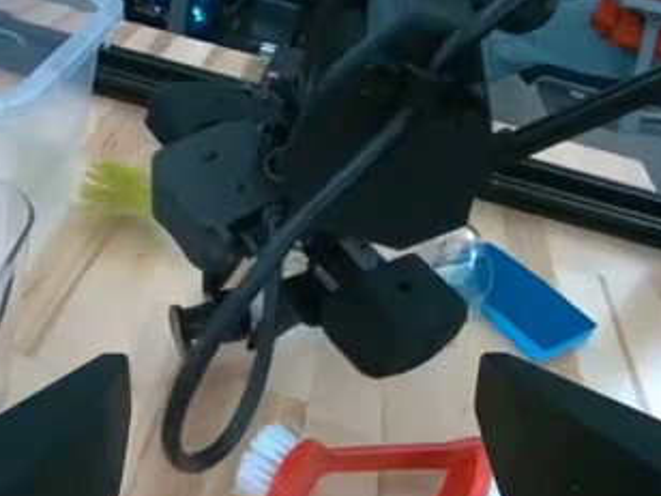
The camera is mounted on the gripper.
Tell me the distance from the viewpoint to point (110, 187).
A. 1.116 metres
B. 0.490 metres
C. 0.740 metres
B

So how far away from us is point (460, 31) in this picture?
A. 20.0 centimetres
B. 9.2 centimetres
A

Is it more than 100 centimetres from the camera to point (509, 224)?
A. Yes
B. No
B

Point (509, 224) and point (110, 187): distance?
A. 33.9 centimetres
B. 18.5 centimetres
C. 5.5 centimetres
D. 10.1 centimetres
A

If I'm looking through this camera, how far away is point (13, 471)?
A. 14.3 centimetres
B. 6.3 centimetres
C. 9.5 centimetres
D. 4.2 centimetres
B

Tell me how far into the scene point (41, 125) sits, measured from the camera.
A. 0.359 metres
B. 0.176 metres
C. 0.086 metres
A

